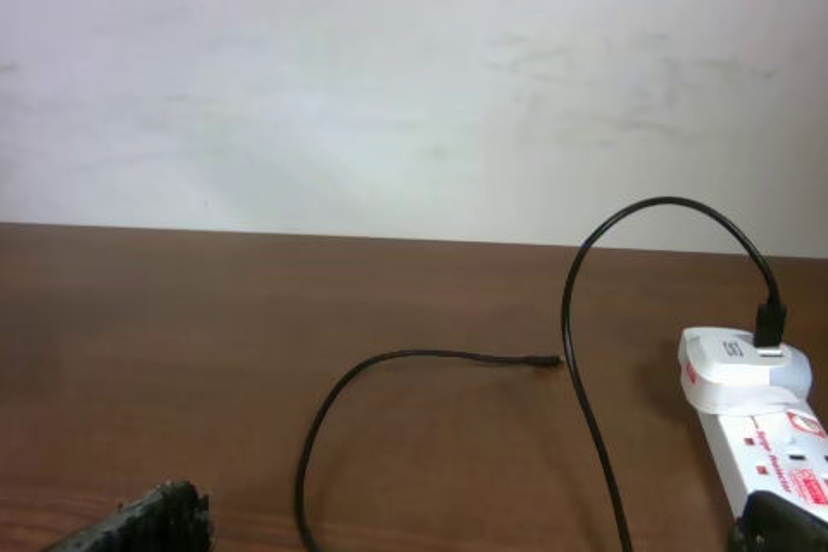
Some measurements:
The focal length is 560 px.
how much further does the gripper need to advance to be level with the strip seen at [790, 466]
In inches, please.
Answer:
About 6.6 inches.
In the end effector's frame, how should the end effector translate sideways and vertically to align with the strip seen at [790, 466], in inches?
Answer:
Right: 6.7 inches, then down: 5.1 inches.
